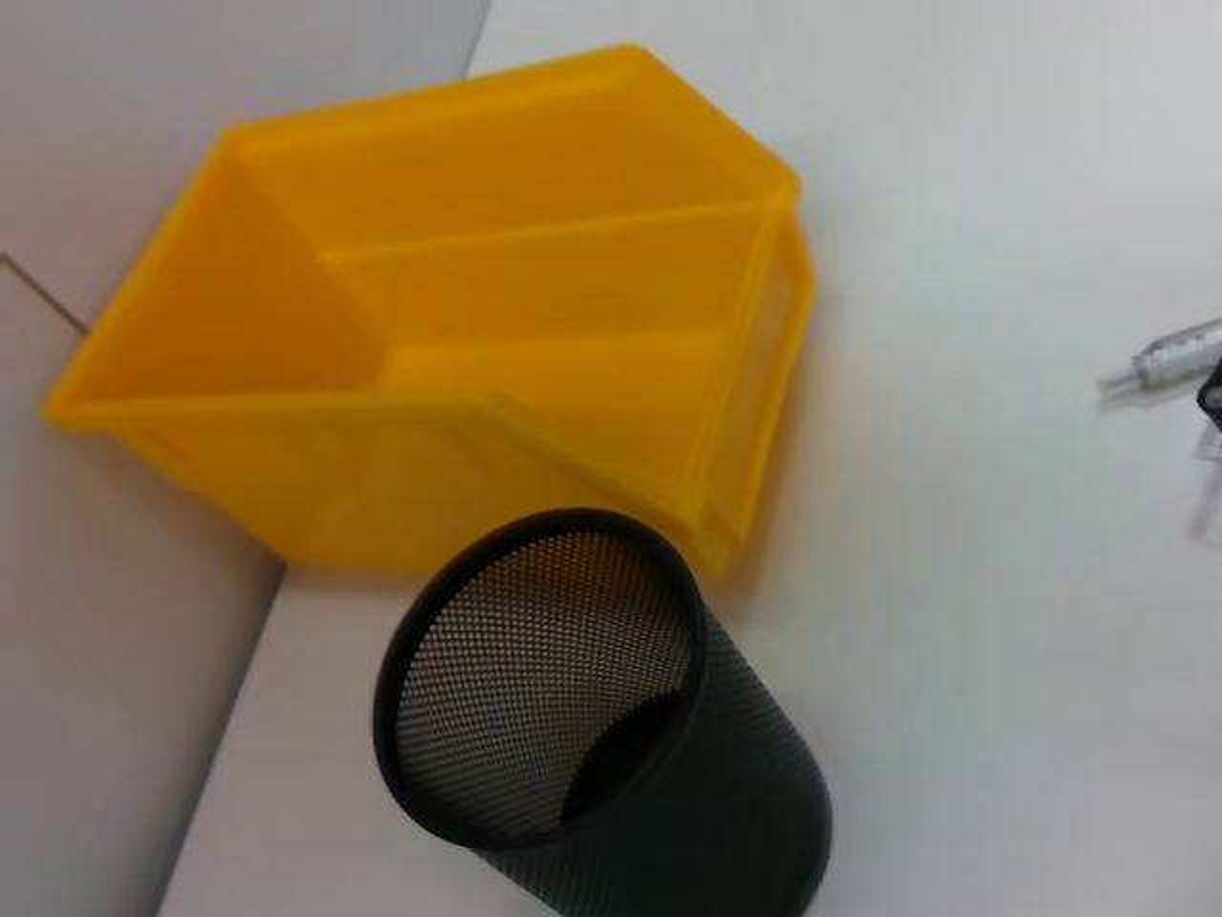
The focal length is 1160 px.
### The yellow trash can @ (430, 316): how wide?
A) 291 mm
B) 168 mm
B

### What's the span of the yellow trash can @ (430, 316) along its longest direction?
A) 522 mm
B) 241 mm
B

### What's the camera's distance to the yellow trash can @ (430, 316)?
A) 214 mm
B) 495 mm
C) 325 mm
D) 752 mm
B

